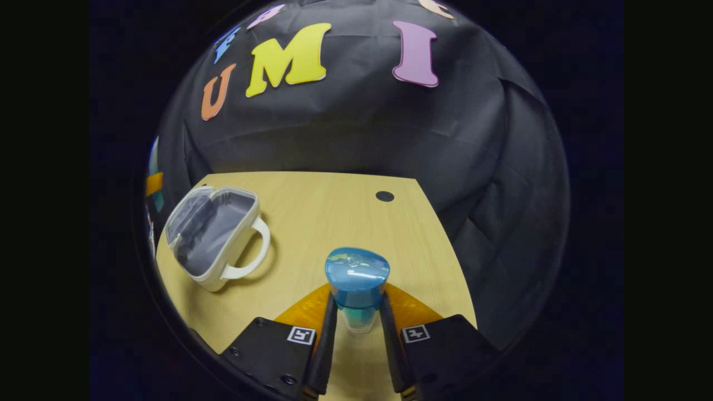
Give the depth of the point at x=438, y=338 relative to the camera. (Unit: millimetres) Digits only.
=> 56
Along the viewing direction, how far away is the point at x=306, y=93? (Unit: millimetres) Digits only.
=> 460
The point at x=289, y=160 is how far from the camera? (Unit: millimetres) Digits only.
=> 648
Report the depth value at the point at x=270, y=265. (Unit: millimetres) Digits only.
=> 314
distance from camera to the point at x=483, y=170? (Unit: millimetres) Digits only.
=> 628
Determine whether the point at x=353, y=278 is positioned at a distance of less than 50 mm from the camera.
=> no
